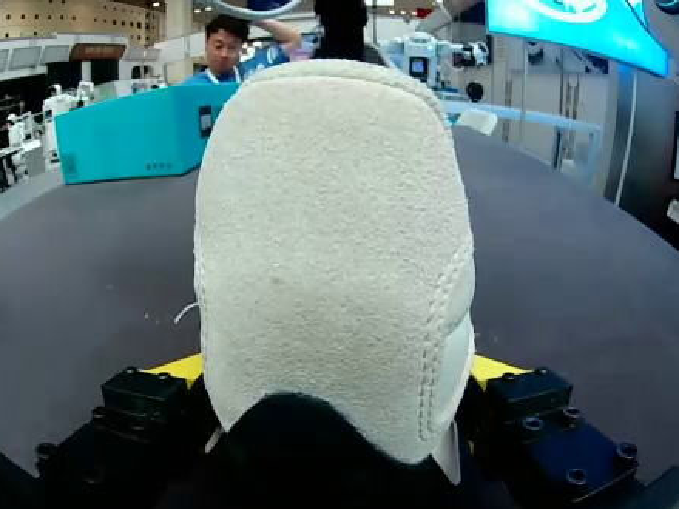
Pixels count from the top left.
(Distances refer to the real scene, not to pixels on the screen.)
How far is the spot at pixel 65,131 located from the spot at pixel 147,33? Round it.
7.47 meters
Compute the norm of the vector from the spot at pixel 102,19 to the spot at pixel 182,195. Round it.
7.44 meters
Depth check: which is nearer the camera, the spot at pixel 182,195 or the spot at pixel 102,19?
The spot at pixel 182,195
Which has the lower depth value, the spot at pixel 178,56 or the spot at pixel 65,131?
The spot at pixel 65,131
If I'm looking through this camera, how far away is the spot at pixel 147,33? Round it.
5.00 meters
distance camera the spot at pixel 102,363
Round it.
0.13 meters
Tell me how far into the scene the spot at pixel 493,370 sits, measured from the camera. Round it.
0.08 meters
